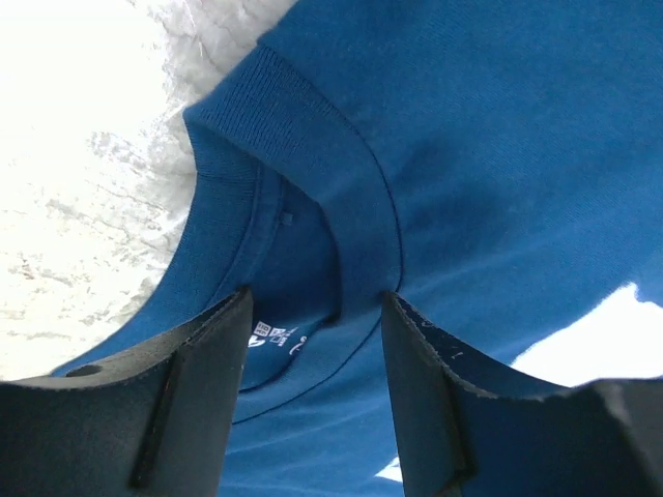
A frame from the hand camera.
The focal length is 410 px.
> How far off is the surface at (274,169) from whoever took this picture? Answer in centimeters. Round it. Leave out the unit.
12
> Please tell me the depth of the surface at (81,378) as seen from the camera. Answer in centimeters. Round it. Leave out the unit.
7
> Compared with the surface at (449,183), is the surface at (443,473) farther from the camera? Write 1 for yes and 0 for no.
0
